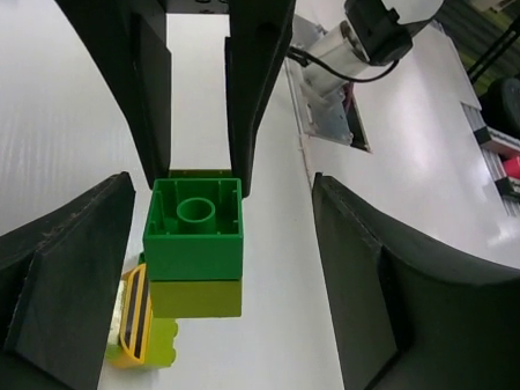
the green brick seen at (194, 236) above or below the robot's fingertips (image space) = Below
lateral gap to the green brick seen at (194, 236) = Left by 0.008 metres
